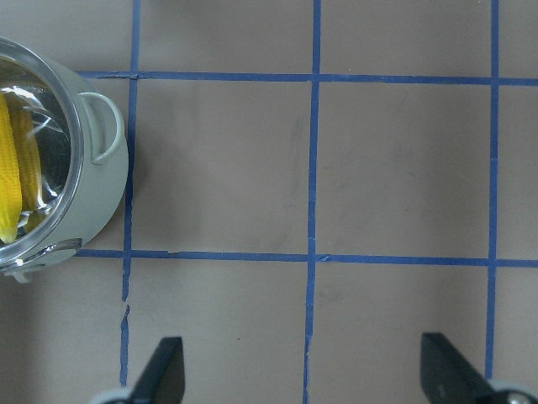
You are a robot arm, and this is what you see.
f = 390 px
left-right and up-down from the gripper's centerline to the corn located at (10, 181) (centimeters):
31.2 to the left, then 5.3 up
the corn located at (10, 181) forward distance from tips along the gripper's pointing direction (centimeters):
28.8
